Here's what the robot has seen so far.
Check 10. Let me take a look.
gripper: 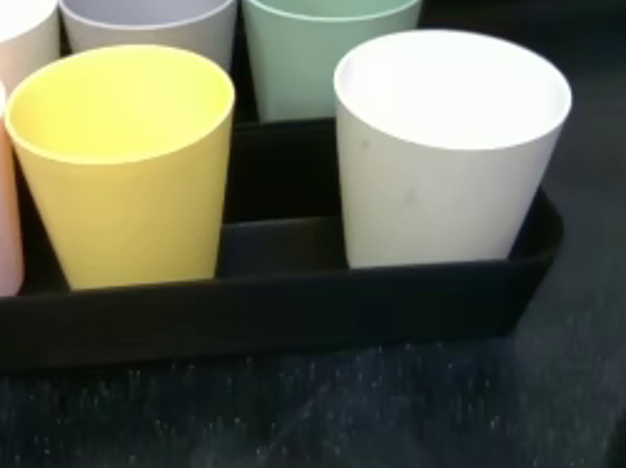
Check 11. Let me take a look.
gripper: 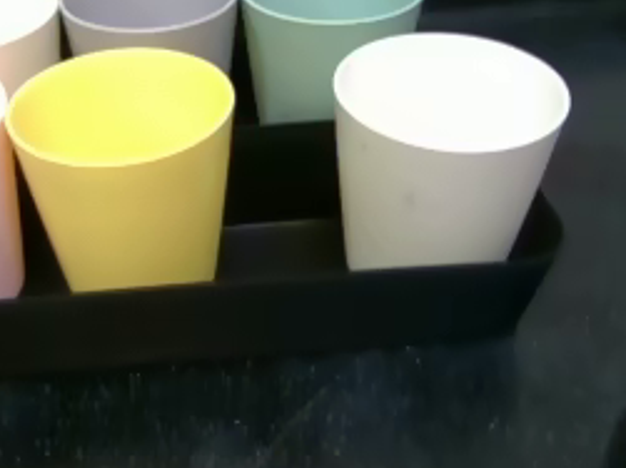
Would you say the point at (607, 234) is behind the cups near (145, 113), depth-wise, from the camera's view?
yep

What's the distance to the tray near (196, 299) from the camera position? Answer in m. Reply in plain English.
The image puts the tray near (196, 299) at a depth of 0.265 m.

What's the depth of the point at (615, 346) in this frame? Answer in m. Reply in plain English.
The estimated depth of the point at (615, 346) from the camera is 0.307 m.

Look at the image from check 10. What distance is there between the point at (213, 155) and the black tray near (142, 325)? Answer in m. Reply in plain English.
The distance from the point at (213, 155) to the black tray near (142, 325) is 0.065 m.

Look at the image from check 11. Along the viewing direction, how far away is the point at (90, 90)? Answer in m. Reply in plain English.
In camera coordinates, the point at (90, 90) has a depth of 0.282 m.

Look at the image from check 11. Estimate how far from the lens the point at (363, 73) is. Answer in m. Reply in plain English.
The point at (363, 73) appears at a camera distance of 0.284 m.

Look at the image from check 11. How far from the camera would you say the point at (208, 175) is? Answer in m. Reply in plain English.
Along the camera's viewing axis, the point at (208, 175) is 0.250 m out.

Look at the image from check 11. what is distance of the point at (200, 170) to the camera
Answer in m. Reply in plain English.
The image puts the point at (200, 170) at a depth of 0.246 m.

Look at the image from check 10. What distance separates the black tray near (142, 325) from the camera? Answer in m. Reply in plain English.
The image puts the black tray near (142, 325) at a depth of 0.270 m.

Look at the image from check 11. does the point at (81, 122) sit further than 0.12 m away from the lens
yep

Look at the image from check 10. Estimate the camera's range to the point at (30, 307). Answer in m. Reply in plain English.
Seen from the camera, the point at (30, 307) lies at a depth of 0.255 m.

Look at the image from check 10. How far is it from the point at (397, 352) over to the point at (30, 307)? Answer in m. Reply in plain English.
The direct distance between the point at (397, 352) and the point at (30, 307) works out to 0.129 m.

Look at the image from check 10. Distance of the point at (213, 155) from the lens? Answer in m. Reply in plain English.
The range from the camera to the point at (213, 155) is 0.248 m.

